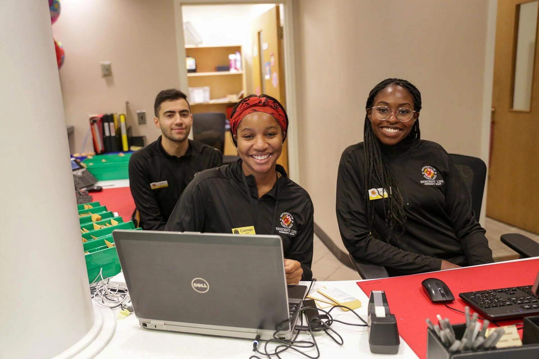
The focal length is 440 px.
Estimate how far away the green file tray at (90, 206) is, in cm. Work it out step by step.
Edges: (77, 207), (99, 203)
Physical size across the line of sight ~ 11.8 cm
Apparent size = sqrt((99 - 77)**2 + (207 - 203)**2) = 22 px
Depth = focal length * physical size / apparent size = 440 * 11.8 / 22 = 236.0 cm
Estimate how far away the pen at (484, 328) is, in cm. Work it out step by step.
Edges: (486, 319), (482, 337)
Physical size across the line of sight ~ 3.7 cm
Apparent size = sqrt((486 - 482)**2 + (337 - 319)**2) = 18 px
Depth = focal length * physical size / apparent size = 440 * 3.7 / 18 = 90.4 cm
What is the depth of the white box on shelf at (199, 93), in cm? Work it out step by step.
Edges: (189, 94), (210, 94)
Physical size across the line of sight ~ 31.0 cm
Apparent size = 210 - 189 = 21 px
Depth = focal length * physical size / apparent size = 440 * 31.0 / 21 = 649.5 cm
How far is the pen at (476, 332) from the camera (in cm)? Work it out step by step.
Edges: (478, 321), (472, 341)
Physical size across the line of sight ~ 4.2 cm
Apparent size = sqrt((478 - 472)**2 + (341 - 321)**2) = 21 px
Depth = focal length * physical size / apparent size = 440 * 4.2 / 21 = 88.0 cm
